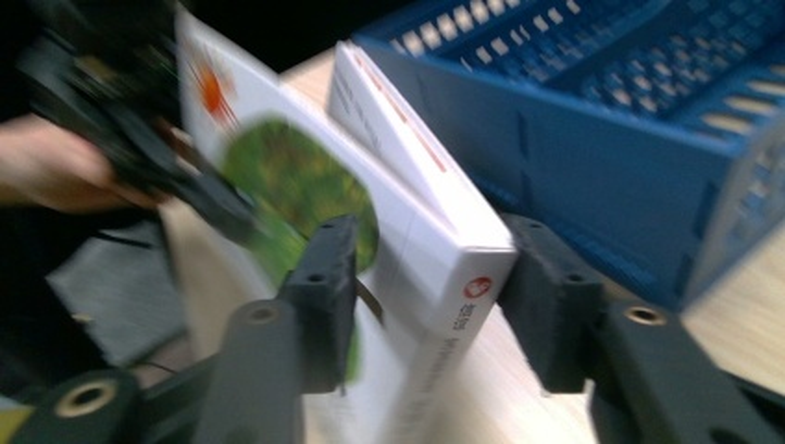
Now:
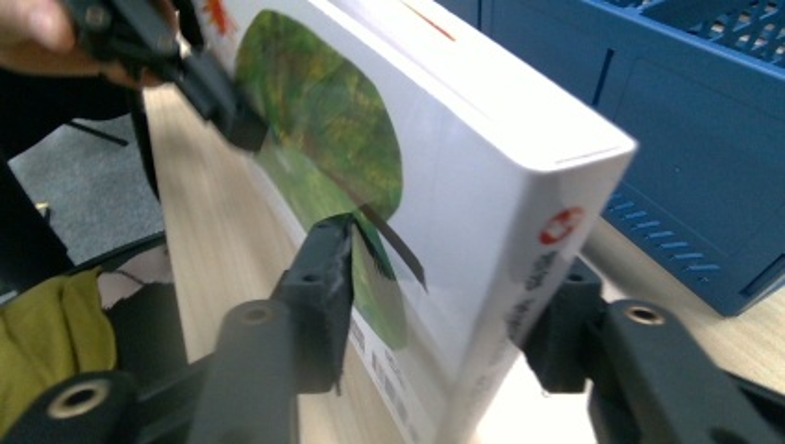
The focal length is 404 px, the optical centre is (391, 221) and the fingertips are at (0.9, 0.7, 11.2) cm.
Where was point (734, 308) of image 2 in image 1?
[673, 304]
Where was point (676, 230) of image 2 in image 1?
[609, 246]
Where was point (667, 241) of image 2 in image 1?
[605, 255]
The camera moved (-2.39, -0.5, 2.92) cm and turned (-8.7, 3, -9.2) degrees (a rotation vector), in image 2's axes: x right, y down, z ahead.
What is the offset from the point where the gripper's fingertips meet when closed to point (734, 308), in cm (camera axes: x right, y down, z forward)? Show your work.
In image 1: (673, 304)
Lens distortion: small
With the camera's turn undone = (673, 304) rotated by (8.7, -3, 9.2) degrees = (625, 280)
Parallax in x = 625 - 734 = -109 px
Pixels from centre = 625 - 391 = 234 px
Depth = (focal length * move right - pixels from centre * move ahead) / parallax = (404 * (-2.39) - 234 * 2.92) / (-109) = (-965.56 - 683.28) / (-109) = -1648.84 / (-109) = 15.1 cm
Right of the camera = (x - centre x) * depth / focal length = (734 - 391) * 15.1 / 404 = 12.8 cm
Down from the camera = (y - centre y) * depth / focal length = (308 - 221) * 15.1 / 404 = 3.3 cm
Offset = (right, down, depth) - fingertips = (12.8, 3.3, 15.1) - (0.9, 0.7, 11.2) = (11.9, 2.6, 3.9) cm
Would closing now pinch that exact spot? no
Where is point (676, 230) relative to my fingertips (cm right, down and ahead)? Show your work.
In image 1: (609, 246)
Lens distortion: small
With the camera's turn undone = (609, 246) rotated by (8.7, -3, 9.2) degrees = (580, 217)
Parallax in x = 580 - 676 = -96 px
Pixels from centre = 580 - 391 = 189 px
Depth = (focal length * move right - pixels from centre * move ahead) / parallax = (404 * (-2.39) - 189 * 2.92) / (-96) = (-965.56 - 551.88) / (-96) = -1517.44 / (-96) = 15.8 cm
Right of the camera ≈ 11.3 cm
Down from the camera ≈ 0.3 cm
Offset = (right, down, depth) - fingertips = (11.3, 0.3, 15.8) - (0.9, 0.7, 11.2) = (10.4, -0.4, 4.6) cm
Would closing now pinch that exact spot? no
